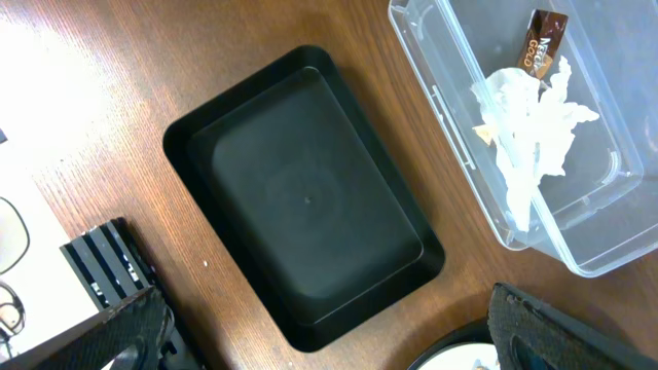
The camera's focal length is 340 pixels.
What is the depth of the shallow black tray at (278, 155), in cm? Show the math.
Real size ≈ 28.4 cm
Opposite edges: (235, 86), (374, 313)
Apparent size = √((374 - 235)² + (313 - 86)²) = 266 px
Depth = focal length × real size / apparent size = 340 × 28.4 / 266 = 36.3 cm
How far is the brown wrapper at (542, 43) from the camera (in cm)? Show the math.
Real size ≈ 3.3 cm
Opposite edges: (525, 39), (557, 48)
Apparent size = √((557 - 525)² + (48 - 39)²) = 33 px
Depth = focal length × real size / apparent size = 340 × 3.3 / 33 = 34.0 cm
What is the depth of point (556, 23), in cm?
35.1
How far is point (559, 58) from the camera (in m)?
0.371
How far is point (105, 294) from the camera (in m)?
0.342
